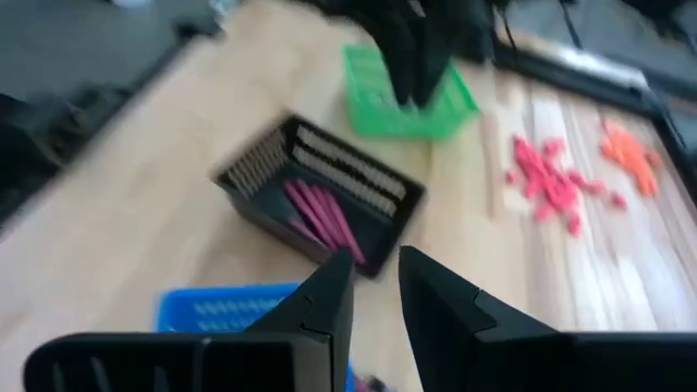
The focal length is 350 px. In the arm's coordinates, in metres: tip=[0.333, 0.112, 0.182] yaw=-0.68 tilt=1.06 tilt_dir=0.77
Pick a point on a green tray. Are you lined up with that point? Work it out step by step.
Green tray: at (381, 119)
Where the gripper would land if lowered straight down: (307, 387)
Offset right in the image ≈ 0.061 m
Offset up in the image ≈ 0.273 m
Image right, in the arm's axes = (cos(yaw), sin(yaw)) = (cos(-0.68), sin(-0.68)) = (0.778, -0.629)
Image up, in the arm's axes = (-sin(yaw), cos(yaw)) = (0.629, 0.778)
Move = offset right · image right + offset up · image up = 0.061 · (0.778, -0.629) + 0.273 · (0.629, 0.778) = (0.219, 0.174) m
Target = tip + move = (0.333, 0.112) + (0.219, 0.174) = (0.552, 0.286) m
Length of the move = √(0.219² + 0.174²) = 0.280 m
Lined up (within 0.02 m)? 0.280 ≥ 0.02, so no
